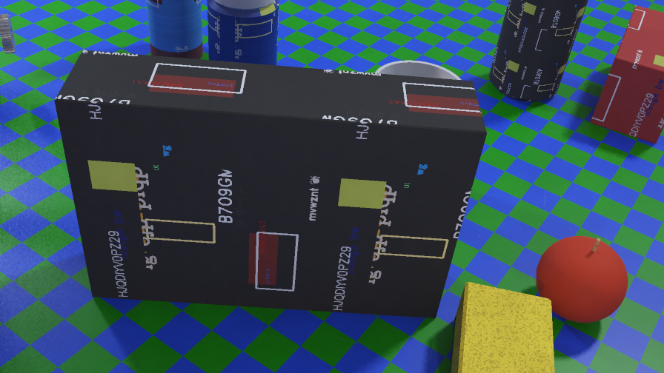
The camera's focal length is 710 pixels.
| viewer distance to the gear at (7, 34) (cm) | 60.3 |
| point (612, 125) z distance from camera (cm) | 68.4 |
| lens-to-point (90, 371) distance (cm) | 43.0 |
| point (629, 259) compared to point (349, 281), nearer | point (349, 281) |
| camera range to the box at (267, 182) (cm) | 40.9 |
